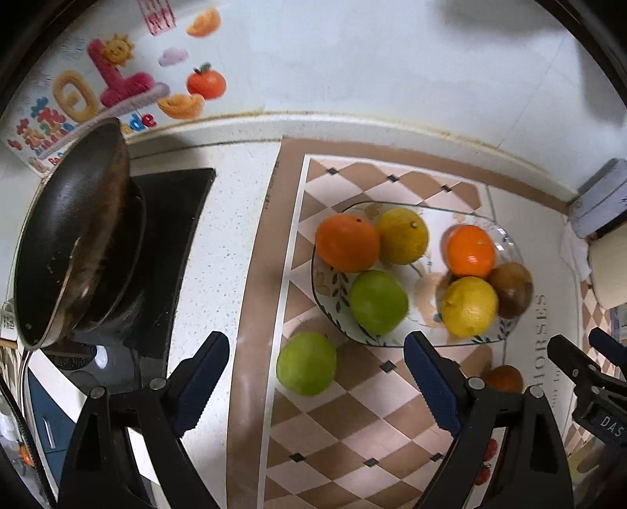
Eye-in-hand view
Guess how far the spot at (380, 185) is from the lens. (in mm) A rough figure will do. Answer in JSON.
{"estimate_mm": 303}
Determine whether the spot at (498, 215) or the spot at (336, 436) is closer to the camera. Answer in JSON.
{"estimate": "spot at (336, 436)"}
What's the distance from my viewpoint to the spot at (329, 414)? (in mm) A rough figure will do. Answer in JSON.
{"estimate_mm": 221}
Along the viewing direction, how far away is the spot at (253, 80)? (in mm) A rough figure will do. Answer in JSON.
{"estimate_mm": 239}
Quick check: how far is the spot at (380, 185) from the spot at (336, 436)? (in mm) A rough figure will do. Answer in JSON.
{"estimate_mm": 313}
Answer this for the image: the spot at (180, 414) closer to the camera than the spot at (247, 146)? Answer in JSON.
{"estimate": true}
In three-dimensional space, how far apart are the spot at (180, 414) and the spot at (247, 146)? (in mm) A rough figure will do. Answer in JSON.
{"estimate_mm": 370}
